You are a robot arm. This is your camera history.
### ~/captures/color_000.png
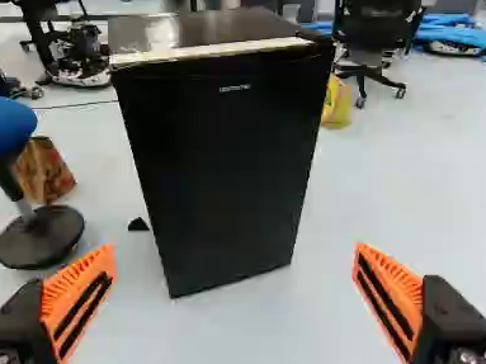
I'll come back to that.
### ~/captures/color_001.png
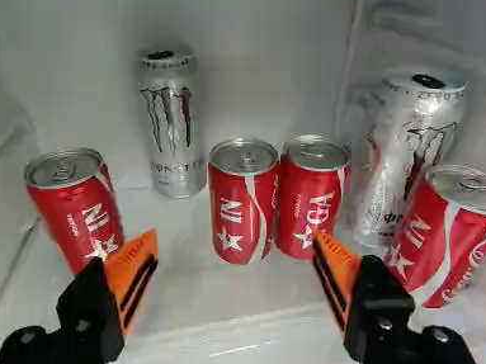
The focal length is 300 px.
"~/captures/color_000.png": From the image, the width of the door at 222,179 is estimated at 17.3 inches.
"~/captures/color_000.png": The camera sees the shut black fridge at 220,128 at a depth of 25.8 inches.
